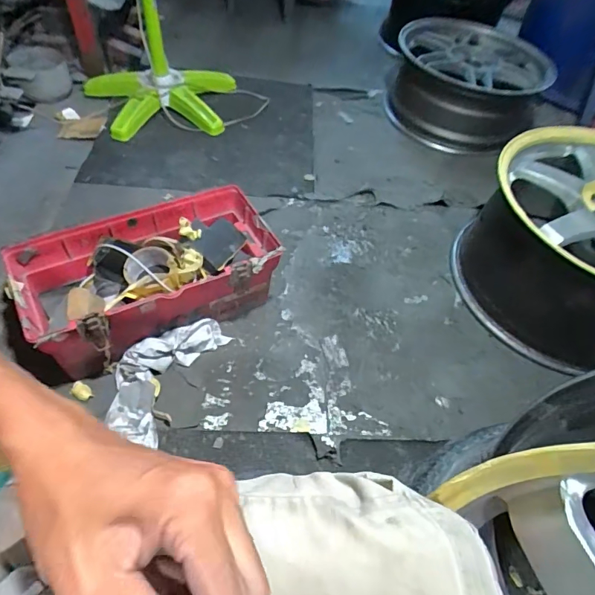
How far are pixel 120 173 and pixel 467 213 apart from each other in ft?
2.956

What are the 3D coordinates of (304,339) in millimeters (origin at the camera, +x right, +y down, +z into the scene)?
(14, 83, 844)

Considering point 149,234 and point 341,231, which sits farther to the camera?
point 341,231

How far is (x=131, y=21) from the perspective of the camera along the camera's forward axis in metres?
1.488

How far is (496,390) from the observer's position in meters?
0.792

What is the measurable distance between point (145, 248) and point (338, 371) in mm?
427

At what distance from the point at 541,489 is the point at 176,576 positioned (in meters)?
0.256

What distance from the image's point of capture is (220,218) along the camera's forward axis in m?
0.854

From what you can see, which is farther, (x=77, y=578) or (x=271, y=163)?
(x=271, y=163)

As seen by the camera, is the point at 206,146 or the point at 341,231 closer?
the point at 341,231

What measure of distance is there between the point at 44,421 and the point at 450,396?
726 mm

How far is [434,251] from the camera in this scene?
3.368ft

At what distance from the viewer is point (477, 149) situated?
1266mm

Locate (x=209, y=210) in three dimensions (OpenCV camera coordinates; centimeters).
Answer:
(-17.4, -17.3, 84.5)

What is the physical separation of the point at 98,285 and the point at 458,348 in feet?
2.327

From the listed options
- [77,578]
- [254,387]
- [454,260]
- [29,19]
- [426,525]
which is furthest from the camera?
[29,19]

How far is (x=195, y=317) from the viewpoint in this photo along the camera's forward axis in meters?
0.789

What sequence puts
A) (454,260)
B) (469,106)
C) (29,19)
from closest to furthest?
(454,260) → (469,106) → (29,19)

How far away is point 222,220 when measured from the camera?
0.851 m

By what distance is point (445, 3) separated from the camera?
1396 mm

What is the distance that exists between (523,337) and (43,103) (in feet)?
4.689

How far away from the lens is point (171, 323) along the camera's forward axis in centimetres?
75.4

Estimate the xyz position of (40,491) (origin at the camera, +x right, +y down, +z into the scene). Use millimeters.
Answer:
(-115, 86, 190)
